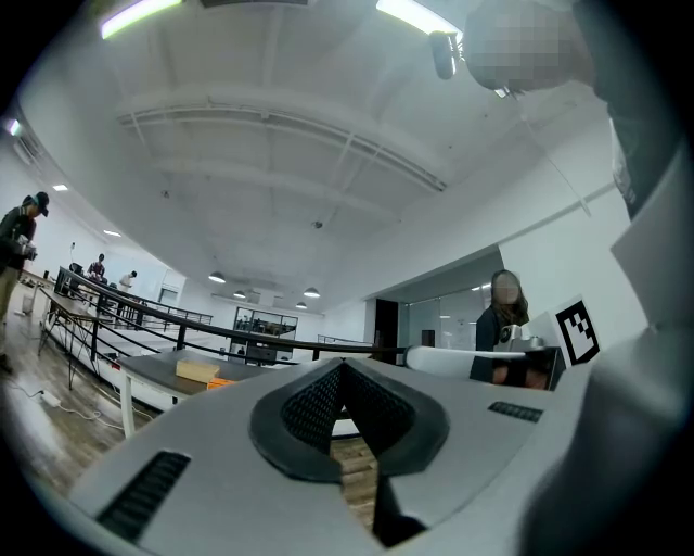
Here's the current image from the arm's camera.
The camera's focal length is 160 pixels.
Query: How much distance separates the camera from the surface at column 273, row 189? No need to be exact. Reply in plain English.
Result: About 3.0 m.
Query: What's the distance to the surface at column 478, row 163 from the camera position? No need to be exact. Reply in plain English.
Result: Approximately 1.8 m.
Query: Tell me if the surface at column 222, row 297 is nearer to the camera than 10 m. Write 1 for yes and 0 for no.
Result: 1
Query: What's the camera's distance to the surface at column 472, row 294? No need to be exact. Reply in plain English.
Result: Roughly 3.6 m.
